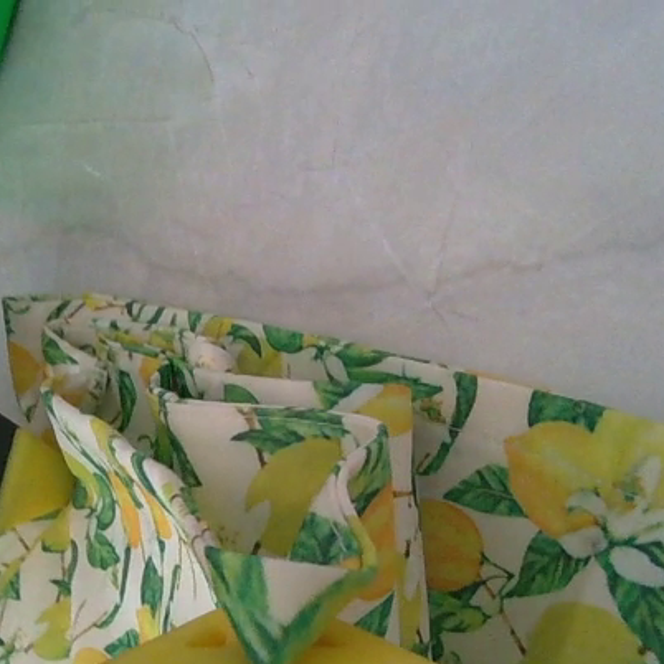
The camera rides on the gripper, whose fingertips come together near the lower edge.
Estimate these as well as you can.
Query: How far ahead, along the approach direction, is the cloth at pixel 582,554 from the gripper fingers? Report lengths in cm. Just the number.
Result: 3.9
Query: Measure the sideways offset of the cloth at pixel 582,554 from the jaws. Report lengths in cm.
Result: right 6.6
